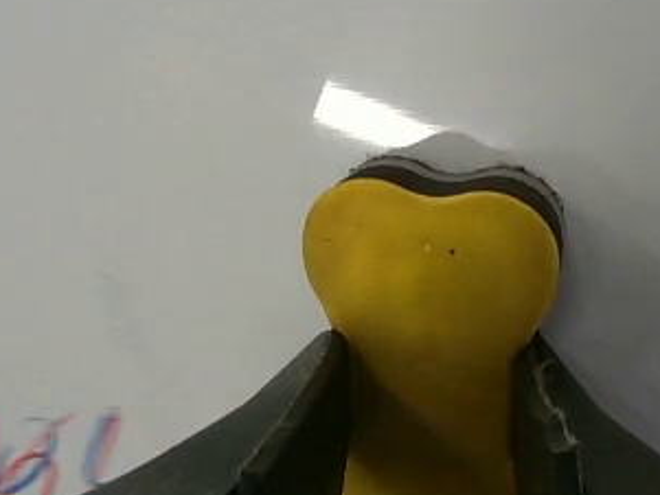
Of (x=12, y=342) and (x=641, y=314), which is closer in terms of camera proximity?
(x=641, y=314)

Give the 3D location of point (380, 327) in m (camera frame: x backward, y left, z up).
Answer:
(-0.137, -0.008, -0.013)

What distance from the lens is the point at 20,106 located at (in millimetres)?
192

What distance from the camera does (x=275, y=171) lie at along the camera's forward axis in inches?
6.92

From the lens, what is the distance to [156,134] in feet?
0.599

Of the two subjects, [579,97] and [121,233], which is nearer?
[579,97]

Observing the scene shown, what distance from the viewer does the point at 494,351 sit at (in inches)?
5.22

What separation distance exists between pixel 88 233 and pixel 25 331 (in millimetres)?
32

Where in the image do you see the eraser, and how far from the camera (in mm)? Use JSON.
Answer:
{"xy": [426, 358], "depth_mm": 136}

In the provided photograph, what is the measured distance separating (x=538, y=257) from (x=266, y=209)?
6.8 cm

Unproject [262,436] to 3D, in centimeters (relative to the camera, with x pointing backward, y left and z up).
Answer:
(-10.1, 0.7, -2.2)

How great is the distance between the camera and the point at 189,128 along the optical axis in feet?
0.589

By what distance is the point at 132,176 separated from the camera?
0.187m

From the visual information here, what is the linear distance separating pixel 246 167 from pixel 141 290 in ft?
0.126

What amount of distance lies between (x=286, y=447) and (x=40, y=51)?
0.119 m

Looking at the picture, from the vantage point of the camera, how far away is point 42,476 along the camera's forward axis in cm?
21.9

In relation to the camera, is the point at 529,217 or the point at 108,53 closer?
the point at 529,217

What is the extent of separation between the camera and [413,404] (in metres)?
0.141
